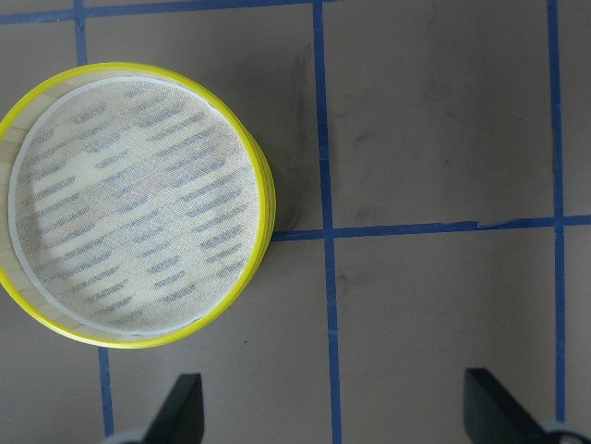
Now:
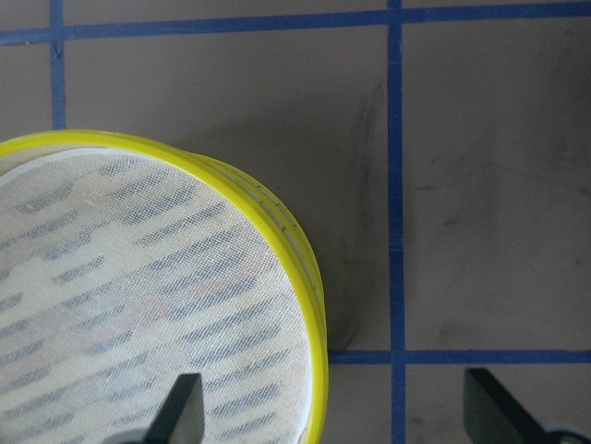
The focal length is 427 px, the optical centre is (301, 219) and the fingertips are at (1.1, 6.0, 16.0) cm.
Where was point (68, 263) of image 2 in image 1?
[105, 154]
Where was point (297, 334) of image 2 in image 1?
[252, 192]
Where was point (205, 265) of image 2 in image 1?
[193, 151]
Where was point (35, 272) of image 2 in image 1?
[83, 161]
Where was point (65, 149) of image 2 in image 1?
[102, 78]
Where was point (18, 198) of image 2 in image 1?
[71, 113]
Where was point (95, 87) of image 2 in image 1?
[108, 50]
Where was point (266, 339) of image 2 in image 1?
[233, 196]
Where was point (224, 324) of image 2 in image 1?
[207, 188]
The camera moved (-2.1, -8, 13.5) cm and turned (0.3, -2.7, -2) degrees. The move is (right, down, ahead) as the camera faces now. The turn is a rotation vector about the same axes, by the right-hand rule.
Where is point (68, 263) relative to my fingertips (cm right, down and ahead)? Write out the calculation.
In image 1: (105, 154)
Lens distortion: small
Corrected for the turn = (105, 154) rotated by (-0.3, 2.7, 2) degrees = (131, 151)
Disparity in y = 151 - 263 = -112 px
Pixels from centre = 151 - 219 = -68 px
Depth = (focal length * move down - pixels from centre * move ahead) / disparity = (427 * (-8) - (-68) * 13.5) / (-112) = (-3416 - (-918)) / (-112) = -2498 / (-112) = 22.3 cm
Right of the camera = (x - centre x) * depth / focal length = (68 - 301) * 22.3 / 427 = -12.2 cm
Down from the camera = (y - centre y) * depth / focal length = (263 - 219) * 22.3 / 427 = 2.3 cm
Offset = (right, down, depth) - fingertips = (-12.2, 2.3, 22.3) - (1.1, 6.0, 16.0) = (-13.3, -3.7, 6.3) cm
Would the fingertips close on that exact spot? no
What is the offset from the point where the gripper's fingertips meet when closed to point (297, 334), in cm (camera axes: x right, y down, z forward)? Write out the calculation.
In image 1: (252, 192)
Lens distortion: small
Corrected for the turn = (252, 192) rotated by (-0.3, 2.7, 2) degrees = (273, 193)
Disparity in y = 193 - 334 = -141 px
Pixels from centre = 193 - 219 = -26 px
Depth = (focal length * move down - pixels from centre * move ahead) / disparity = (427 * (-8) - (-26) * 13.5) / (-141) = (-3416 - (-351)) / (-141) = -3065 / (-141) = 21.7 cm
Right of the camera = (x - centre x) * depth / focal length = (297 - 301) * 21.7 / 427 = -0.2 cm
Down from the camera = (y - centre y) * depth / focal length = (334 - 219) * 21.7 / 427 = 5.8 cm
Offset = (right, down, depth) - fingertips = (-0.2, 5.8, 21.7) - (1.1, 6.0, 16.0) = (-1.3, -0.2, 5.7) cm
Would the fingertips close on that exact spot? no
